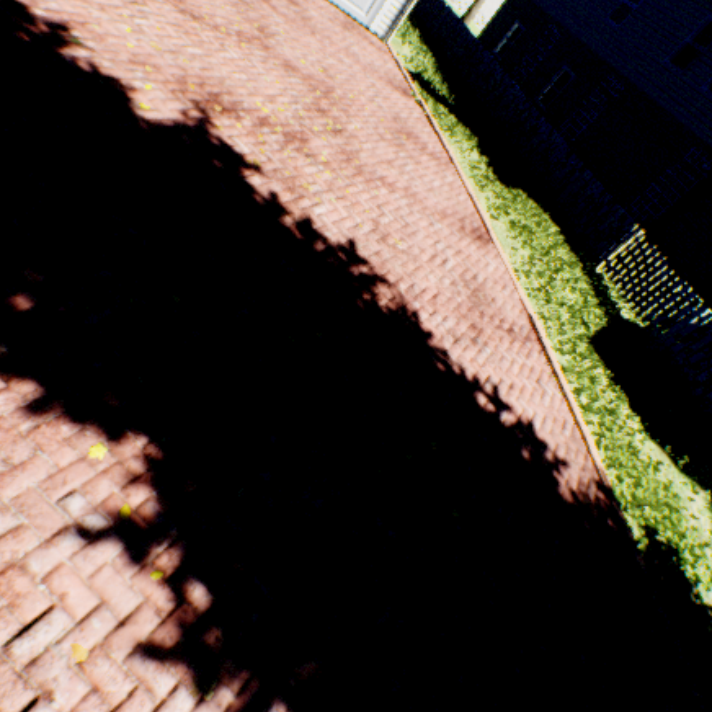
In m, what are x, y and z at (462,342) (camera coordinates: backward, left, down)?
(-7.39, -1.52, -0.23)

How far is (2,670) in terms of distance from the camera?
2.85 metres

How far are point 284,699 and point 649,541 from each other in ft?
20.4

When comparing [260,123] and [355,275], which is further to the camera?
[260,123]

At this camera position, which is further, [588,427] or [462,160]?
[462,160]

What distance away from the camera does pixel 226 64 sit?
785 cm

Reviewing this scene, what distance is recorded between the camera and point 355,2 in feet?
47.4

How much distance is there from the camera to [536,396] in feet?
25.6

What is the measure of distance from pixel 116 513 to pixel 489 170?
39.8 feet

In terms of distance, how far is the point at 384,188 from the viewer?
8.66 meters

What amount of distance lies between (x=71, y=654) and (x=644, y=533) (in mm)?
7427

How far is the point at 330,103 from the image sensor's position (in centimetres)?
947

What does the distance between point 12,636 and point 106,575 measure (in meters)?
0.54

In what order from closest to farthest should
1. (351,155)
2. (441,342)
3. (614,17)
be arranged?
1. (441,342)
2. (351,155)
3. (614,17)

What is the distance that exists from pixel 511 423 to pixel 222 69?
6.67 m

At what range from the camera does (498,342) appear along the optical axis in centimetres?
804

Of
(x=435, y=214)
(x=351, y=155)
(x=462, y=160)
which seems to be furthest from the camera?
(x=462, y=160)

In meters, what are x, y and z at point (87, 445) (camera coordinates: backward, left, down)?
(-3.65, 1.86, 0.60)

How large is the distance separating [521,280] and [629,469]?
387cm

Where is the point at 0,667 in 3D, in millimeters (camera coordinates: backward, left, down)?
(-2855, 1876, 1631)

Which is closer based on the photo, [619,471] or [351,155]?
[619,471]

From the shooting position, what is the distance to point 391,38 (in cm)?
1520

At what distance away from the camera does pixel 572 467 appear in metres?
7.33
